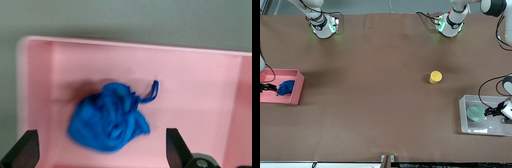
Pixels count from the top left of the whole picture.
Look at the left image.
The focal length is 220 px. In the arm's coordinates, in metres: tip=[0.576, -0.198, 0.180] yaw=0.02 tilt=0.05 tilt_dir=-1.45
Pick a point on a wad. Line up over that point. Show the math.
Wad: pixel (107, 117)
Where the gripper would land: (108, 73)
Error right in the image: about -0.001 m
Error up in the image: about -0.056 m
Image right, in the arm's axes = (cos(yaw), sin(yaw)) = (cos(0.02), sin(0.02)) = (1.000, 0.020)
Image up, in the arm's axes = (-sin(yaw), cos(yaw)) = (-0.020, 1.000)
Move = error right * image right + error up * image up = -0.001 * (1.000, 0.020) + (-0.056) * (-0.020, 1.000) = (0.000, -0.056) m
Goal = tip + move = (0.576, -0.198) + (0.000, -0.056) = (0.576, -0.254) m
Distance to move = sqrt(0.000^2 + (-0.056)^2) = 0.056 m
Lined up already (within 0.02 m)? 0.056 >= 0.02, so no
